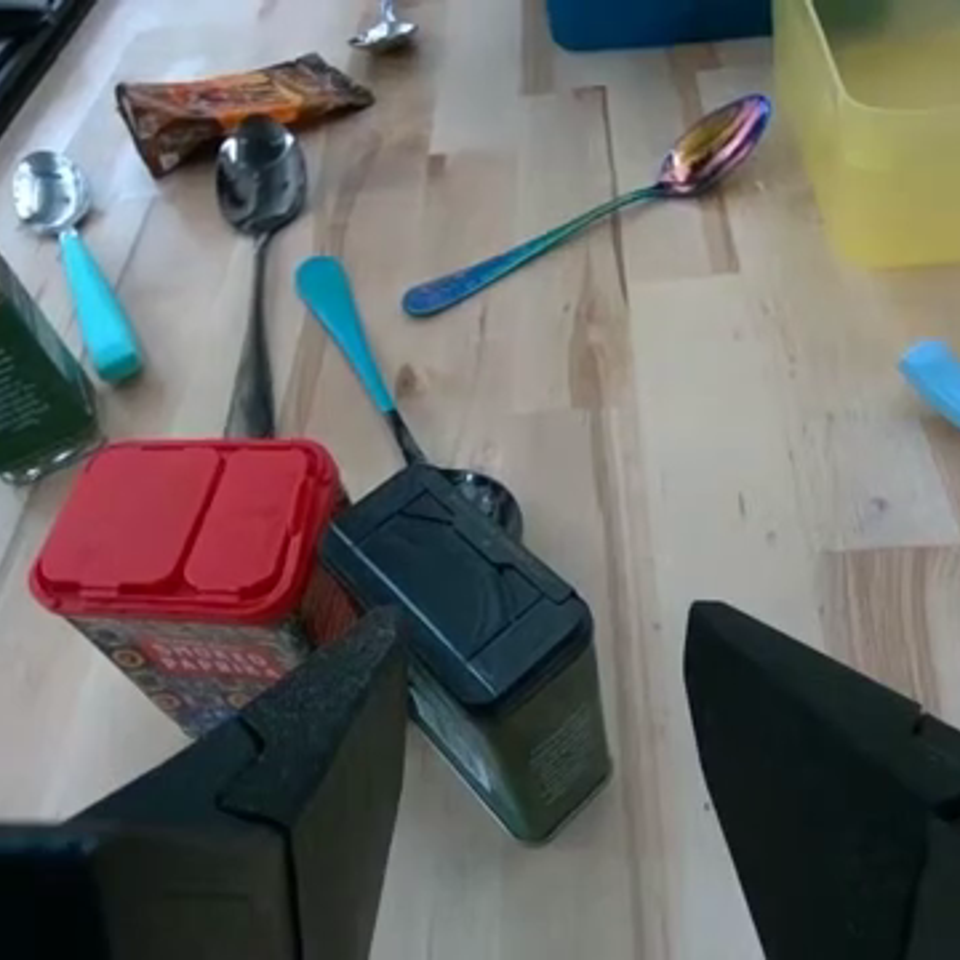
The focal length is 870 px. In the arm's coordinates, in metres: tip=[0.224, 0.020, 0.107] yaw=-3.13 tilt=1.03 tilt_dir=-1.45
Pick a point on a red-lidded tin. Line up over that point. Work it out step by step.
Red-lidded tin: pixel (201, 577)
Spot straight below the gripper: (606, 888)
Offset right in the picture ≈ -0.075 m
Offset up in the picture ≈ 0.045 m
Picture right, in the arm's axes = (cos(yaw), sin(yaw)) = (cos(-3.13), sin(-3.13)) = (-1.000, -0.012)
Picture up, in the arm's axes = (-sin(yaw), cos(yaw)) = (0.012, -1.000)
Move = offset right × picture right + offset up × picture up = -0.075 × (-1.000, -0.012) + 0.045 × (0.012, -1.000) = (0.076, -0.044) m
New position = tip + move = (0.224, 0.020) + (0.076, -0.044) = (0.300, -0.024) m
Distance to move = √(0.076² + (-0.044)²) = 0.088 m
Already lined up (within 0.02 m)? 0.088 ≥ 0.02, so no
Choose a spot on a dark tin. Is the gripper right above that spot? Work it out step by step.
Dark tin: pixel (476, 641)
Spot straight below the gripper: (606, 888)
Offset right in the picture ≈ -0.017 m
Offset up in the picture ≈ 0.024 m
Picture right, in the arm's axes = (cos(yaw), sin(yaw)) = (cos(-3.13), sin(-3.13)) = (-1.000, -0.012)
Picture up, in the arm's axes = (-sin(yaw), cos(yaw)) = (0.012, -1.000)
Move = offset right × picture right + offset up × picture up = -0.017 × (-1.000, -0.012) + 0.024 × (0.012, -1.000) = (0.017, -0.024) m
New position = tip + move = (0.224, 0.020) + (0.017, -0.024) = (0.241, -0.004) m
Distance to move = √(0.017² + (-0.024)²) = 0.029 m
Lined up (within 0.02 m)? 0.029 ≥ 0.02, so no
